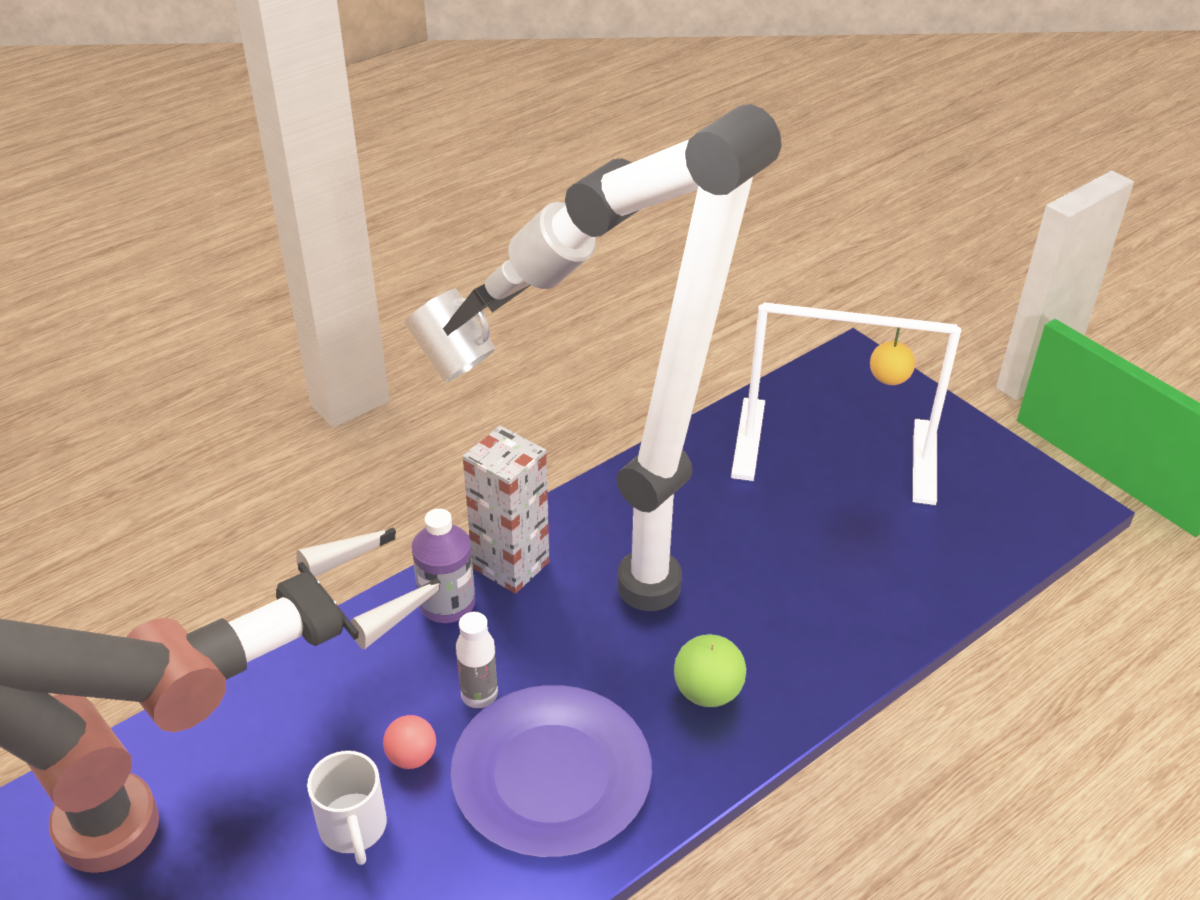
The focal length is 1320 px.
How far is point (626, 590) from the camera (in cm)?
160.3
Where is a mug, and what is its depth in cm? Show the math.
Location: (346, 790)
Edges: (337, 752), (359, 864)
Size in the image = sqrt((359 - 337)^2 + (864 - 752)^2) = 114 px
Real size ≈ 11.9 cm
Depth = focal length * real size / size in the image = 1320 * 11.9 / 114 = 137.8 cm
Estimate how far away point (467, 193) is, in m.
3.604
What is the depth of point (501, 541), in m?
1.584
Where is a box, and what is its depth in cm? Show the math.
Location: (507, 508)
Edges: (467, 511), (547, 508)
Size in the image = sqrt((547 - 467)^2 + (511 - 508)^2) = 80 px
Real size ≈ 9.6 cm
Depth = focal length * real size / size in the image = 1320 * 9.6 / 80 = 158.4 cm
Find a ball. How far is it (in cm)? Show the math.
Location: (409, 742)
Edges: (390, 760), (428, 723)
Size in the image = sqrt((428 - 390)^2 + (760 - 723)^2) = 53 px
Real size ≈ 5.5 cm
Depth = focal length * real size / size in the image = 1320 * 5.5 / 53 = 137.0 cm
